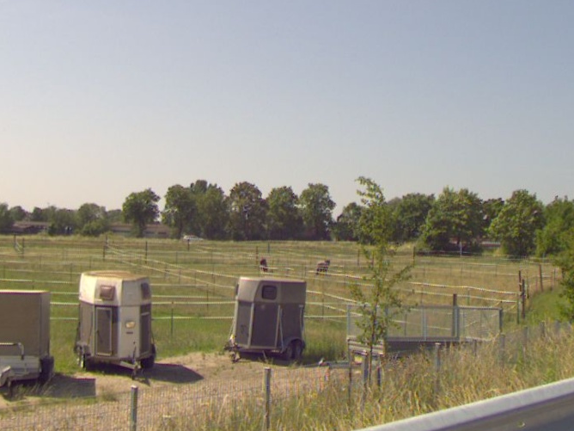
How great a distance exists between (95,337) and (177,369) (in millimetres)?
2578

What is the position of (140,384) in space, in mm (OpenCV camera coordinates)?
(-3946, 4335, 22541)

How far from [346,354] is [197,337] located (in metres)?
8.24

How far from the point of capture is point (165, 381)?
913 inches

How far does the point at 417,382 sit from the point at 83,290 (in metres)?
13.8

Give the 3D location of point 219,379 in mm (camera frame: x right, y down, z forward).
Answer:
(-1949, 4487, 24151)

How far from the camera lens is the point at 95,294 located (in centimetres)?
2442

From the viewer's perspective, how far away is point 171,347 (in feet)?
102

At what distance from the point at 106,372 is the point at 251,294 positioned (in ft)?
20.1

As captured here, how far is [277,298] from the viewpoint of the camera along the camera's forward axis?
1143 inches

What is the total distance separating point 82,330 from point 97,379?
354 centimetres

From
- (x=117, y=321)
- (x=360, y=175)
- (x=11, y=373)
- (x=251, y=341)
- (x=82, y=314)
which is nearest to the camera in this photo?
(x=360, y=175)

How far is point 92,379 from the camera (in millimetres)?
22809

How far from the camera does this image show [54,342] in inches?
1073

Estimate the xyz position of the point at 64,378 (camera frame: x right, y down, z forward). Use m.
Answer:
(-6.16, 4.31, 23.13)

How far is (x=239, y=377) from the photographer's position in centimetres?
2490

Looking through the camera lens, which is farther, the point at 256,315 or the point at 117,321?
the point at 256,315

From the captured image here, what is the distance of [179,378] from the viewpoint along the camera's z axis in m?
23.7

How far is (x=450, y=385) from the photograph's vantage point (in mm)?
16374

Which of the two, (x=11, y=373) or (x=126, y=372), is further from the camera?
(x=126, y=372)

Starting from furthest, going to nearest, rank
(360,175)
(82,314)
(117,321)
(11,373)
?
(82,314), (117,321), (11,373), (360,175)

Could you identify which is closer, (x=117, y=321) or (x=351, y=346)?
(x=117, y=321)

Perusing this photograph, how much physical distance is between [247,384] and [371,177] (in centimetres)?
951
